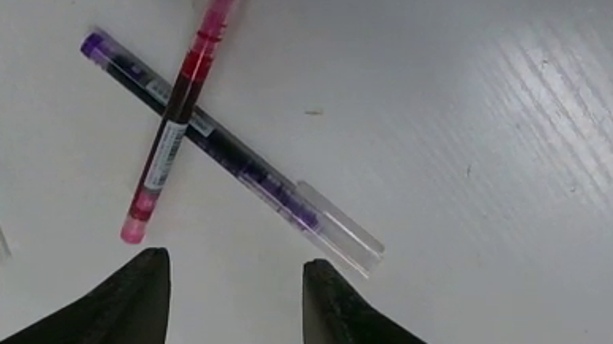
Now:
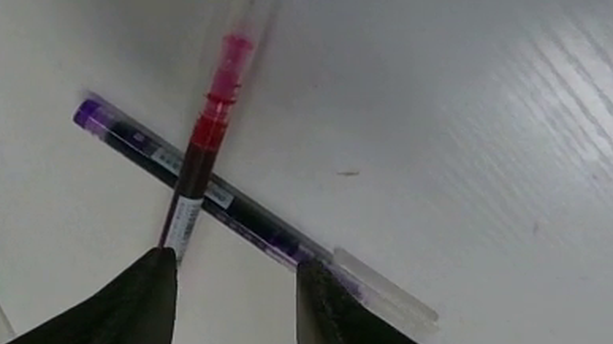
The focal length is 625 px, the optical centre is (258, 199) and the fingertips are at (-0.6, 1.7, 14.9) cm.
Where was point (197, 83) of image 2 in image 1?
[189, 20]
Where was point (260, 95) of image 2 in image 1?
[242, 36]
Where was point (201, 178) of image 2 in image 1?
[187, 107]
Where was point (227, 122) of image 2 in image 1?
[212, 57]
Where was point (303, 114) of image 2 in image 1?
[278, 55]
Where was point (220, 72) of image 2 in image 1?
[210, 12]
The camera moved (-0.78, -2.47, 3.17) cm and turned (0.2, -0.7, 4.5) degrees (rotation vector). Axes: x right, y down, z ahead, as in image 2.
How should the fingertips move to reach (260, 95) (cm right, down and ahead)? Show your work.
Match in image 1: (242, 36)
Lens distortion: small
With the camera's turn undone = (242, 36) rotated by (-0.2, 0.7, -4.5) degrees = (237, 40)
Parallax in y = 40 - 95 = -55 px
Pixels from centre = 40 - 199 = -159 px
Depth = (focal length * move down - pixels from centre * move ahead) / parallax = (625 * (-2.47) - (-159) * 3.17) / (-55) = (-1543.75 - (-504.03)) / (-55) = -1039.72 / (-55) = 18.9 cm
Right of the camera = (x - centre x) * depth / focal length = (260 - 258) * 18.9 / 625 = 0.1 cm
Down from the camera = (y - centre y) * depth / focal length = (95 - 199) * 18.9 / 625 = -3.1 cm
From the fingertips = (right, down, depth) - fingertips = (0.1, -3.1, 18.9) - (-0.6, 1.7, 14.9) = (0.7, -4.8, 4.0) cm
Would the fingertips close on that exact spot? no
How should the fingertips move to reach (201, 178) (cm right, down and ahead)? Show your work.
Match in image 1: (187, 107)
Lens distortion: small
With the camera's turn undone = (187, 107) rotated by (-0.2, 0.7, -4.5) degrees = (188, 115)
Parallax in y = 115 - 178 = -63 px
Pixels from centre = 115 - 199 = -84 px
Depth = (focal length * move down - pixels from centre * move ahead) / parallax = (625 * (-2.47) - (-84) * 3.17) / (-63) = (-1543.75 - (-266.28)) / (-63) = -1277.47 / (-63) = 20.3 cm
Right of the camera = (x - centre x) * depth / focal length = (201 - 258) * 20.3 / 625 = -1.9 cm
Down from the camera = (y - centre y) * depth / focal length = (178 - 199) * 20.3 / 625 = -0.7 cm
From the fingertips = (right, down, depth) - fingertips = (-1.9, -0.7, 20.3) - (-0.6, 1.7, 14.9) = (-1.3, -2.4, 5.4) cm
Would the fingertips close on that exact spot? no
